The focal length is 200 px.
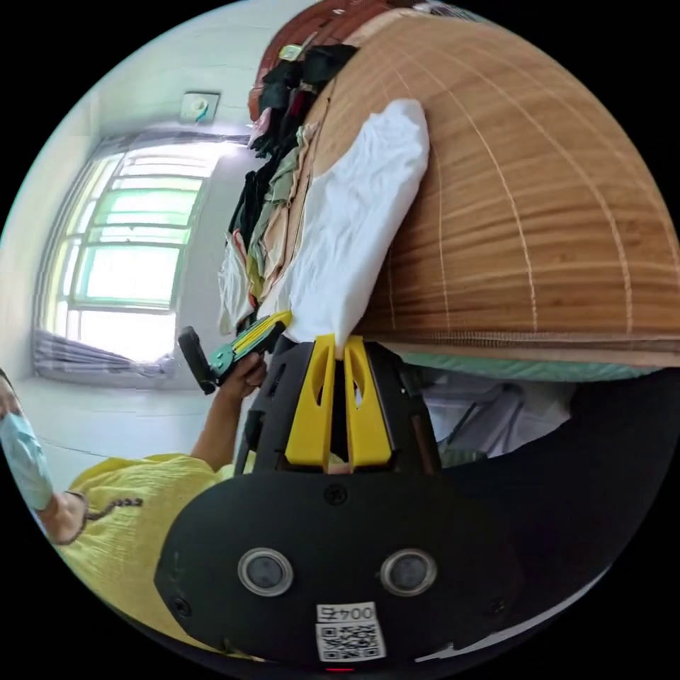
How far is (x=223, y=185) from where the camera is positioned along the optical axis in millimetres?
1792

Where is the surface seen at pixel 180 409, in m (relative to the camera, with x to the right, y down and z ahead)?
(-1.490, 0.584, 1.413)

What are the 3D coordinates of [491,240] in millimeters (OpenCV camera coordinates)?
(133, -94, 132)

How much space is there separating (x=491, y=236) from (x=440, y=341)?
11.3 centimetres

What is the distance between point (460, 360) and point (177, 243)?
9.591 ft

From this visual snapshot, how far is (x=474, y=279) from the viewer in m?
0.149

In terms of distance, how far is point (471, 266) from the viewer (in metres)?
0.151

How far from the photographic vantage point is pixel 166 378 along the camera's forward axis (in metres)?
1.754

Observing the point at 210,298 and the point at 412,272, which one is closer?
the point at 412,272

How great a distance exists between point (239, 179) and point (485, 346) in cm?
315.8

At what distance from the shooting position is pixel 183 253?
1781 millimetres

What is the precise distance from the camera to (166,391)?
1737 mm

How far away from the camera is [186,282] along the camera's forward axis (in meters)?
1.841

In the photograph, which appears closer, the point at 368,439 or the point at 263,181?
the point at 368,439

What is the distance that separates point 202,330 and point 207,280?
1.947 ft

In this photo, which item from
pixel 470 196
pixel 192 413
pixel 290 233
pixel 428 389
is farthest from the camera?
pixel 192 413

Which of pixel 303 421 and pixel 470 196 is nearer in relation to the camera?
pixel 303 421

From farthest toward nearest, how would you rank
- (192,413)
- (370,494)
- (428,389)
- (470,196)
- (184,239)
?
(184,239), (192,413), (428,389), (470,196), (370,494)

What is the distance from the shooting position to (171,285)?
5.852ft

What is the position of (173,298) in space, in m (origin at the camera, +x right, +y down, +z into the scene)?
(-2.020, -0.567, 1.816)

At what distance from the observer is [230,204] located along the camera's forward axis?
1893 millimetres

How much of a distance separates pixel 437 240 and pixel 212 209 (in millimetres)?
2859

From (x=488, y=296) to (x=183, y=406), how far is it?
2208mm
